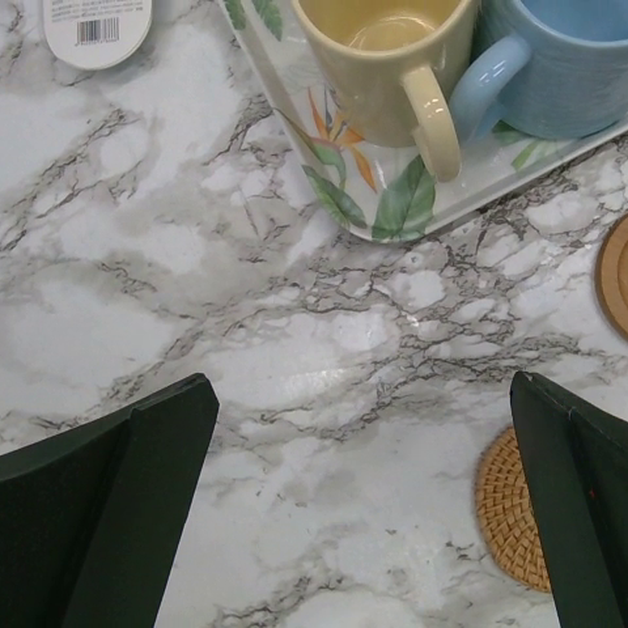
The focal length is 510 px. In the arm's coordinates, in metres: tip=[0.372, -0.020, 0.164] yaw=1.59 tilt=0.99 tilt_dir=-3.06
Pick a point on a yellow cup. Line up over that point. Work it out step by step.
Yellow cup: pixel (382, 67)
Where the gripper would land: (396, 382)
Gap right in the image ~ 0.003 m
Gap up in the image ~ 0.132 m
Image right, in the arm's axes = (cos(yaw), sin(yaw)) = (cos(1.59), sin(1.59)) = (-0.019, 1.000)
Image up, in the arm's axes = (-sin(yaw), cos(yaw)) = (-1.000, -0.019)
Move = gap right * image right + gap up * image up = 0.003 * (-0.019, 1.000) + 0.132 * (-1.000, -0.019) = (-0.132, 0.000) m
New position = tip + move = (0.372, -0.020) + (-0.132, 0.000) = (0.240, -0.020) m
Length of the move = sqrt((-0.132)**2 + 0.000**2) = 0.132 m
Lined up to begin with (within 0.02 m)? 0.132 >= 0.02, so no
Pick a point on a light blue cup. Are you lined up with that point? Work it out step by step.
Light blue cup: pixel (578, 59)
Where the gripper would land: (396, 382)
Gap right in the image ~ 0.086 m
Gap up in the image ~ 0.137 m
Image right, in the arm's axes = (cos(yaw), sin(yaw)) = (cos(1.59), sin(1.59)) = (-0.019, 1.000)
Image up, in the arm's axes = (-sin(yaw), cos(yaw)) = (-1.000, -0.019)
Move = gap right * image right + gap up * image up = 0.086 * (-0.019, 1.000) + 0.137 * (-1.000, -0.019) = (-0.139, 0.083) m
New position = tip + move = (0.372, -0.020) + (-0.139, 0.083) = (0.233, 0.063) m
Length of the move = sqrt((-0.139)**2 + 0.083**2) = 0.162 m
Lined up (within 0.02 m)? 0.162 >= 0.02, so no
